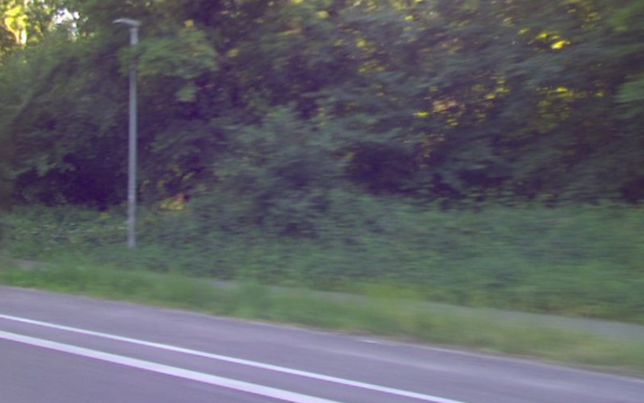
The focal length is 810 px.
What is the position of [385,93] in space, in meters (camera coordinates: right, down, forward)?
(1.53, -2.59, 20.08)

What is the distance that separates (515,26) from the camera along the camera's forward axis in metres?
18.6

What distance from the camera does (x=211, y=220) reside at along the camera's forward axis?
57.3 feet

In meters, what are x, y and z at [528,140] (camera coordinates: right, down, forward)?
(4.65, -1.36, 18.88)

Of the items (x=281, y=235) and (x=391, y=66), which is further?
(x=391, y=66)

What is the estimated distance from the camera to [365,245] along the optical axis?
14742 millimetres

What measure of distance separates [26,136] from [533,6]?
16.2 m

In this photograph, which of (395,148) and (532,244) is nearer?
(532,244)

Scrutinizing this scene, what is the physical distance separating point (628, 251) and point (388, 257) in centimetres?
368

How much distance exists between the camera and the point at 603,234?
13.1 meters

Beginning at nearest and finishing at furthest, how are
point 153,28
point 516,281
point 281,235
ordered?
point 516,281
point 281,235
point 153,28

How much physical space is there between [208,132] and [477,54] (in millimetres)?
7205

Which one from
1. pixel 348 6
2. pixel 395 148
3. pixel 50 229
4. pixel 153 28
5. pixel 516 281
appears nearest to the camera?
pixel 516 281

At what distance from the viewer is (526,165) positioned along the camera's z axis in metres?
17.4

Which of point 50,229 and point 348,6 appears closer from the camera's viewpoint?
point 50,229

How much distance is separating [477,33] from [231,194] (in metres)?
6.51

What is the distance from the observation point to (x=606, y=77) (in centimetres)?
1700

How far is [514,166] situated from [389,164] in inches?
118

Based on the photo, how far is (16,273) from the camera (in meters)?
14.8

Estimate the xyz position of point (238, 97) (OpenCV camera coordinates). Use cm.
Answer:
(-254, -307, 2433)

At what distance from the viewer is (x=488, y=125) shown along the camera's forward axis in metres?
18.6

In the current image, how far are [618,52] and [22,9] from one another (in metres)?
43.9

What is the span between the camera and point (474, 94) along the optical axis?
707 inches
